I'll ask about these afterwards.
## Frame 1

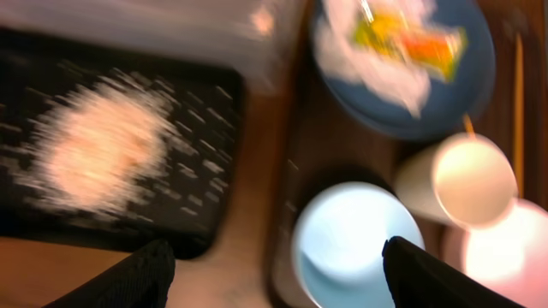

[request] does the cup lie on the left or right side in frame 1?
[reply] right
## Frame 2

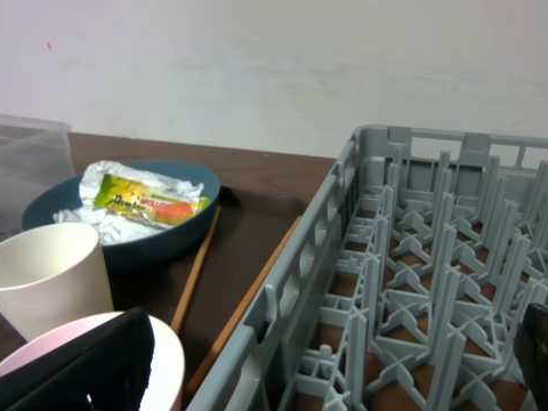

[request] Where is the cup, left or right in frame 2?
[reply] left
